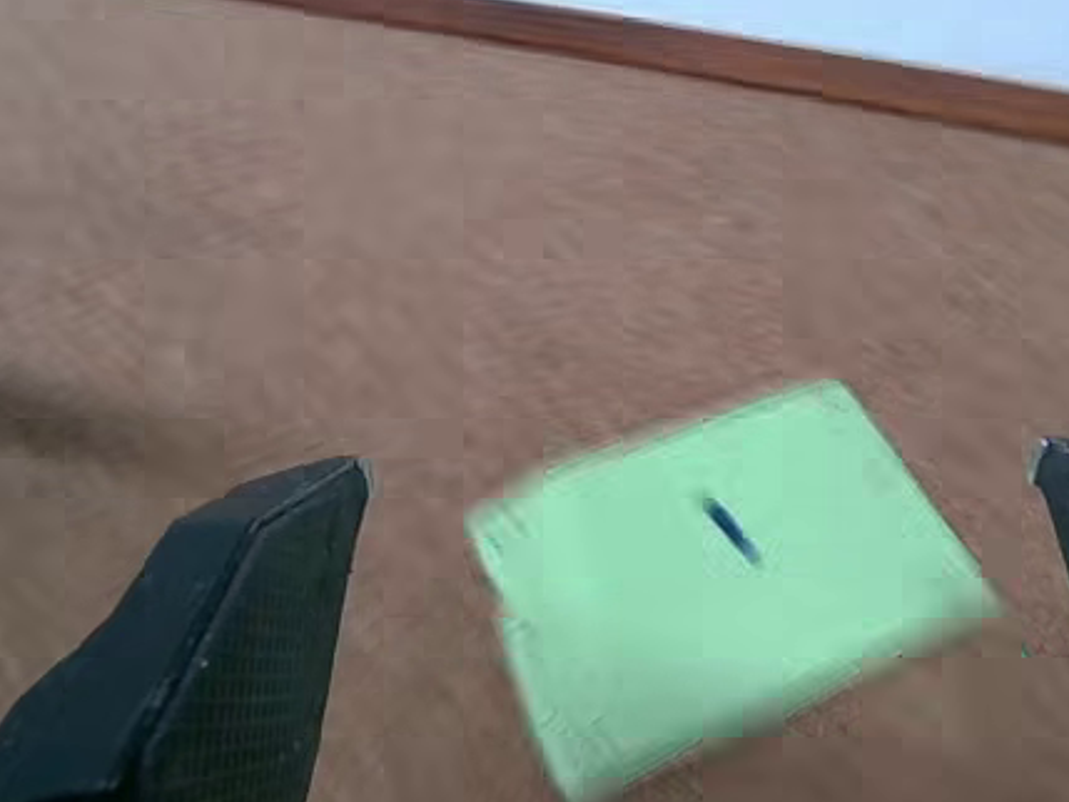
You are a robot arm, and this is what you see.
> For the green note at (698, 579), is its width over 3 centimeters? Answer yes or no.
yes
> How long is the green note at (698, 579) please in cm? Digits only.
7.4
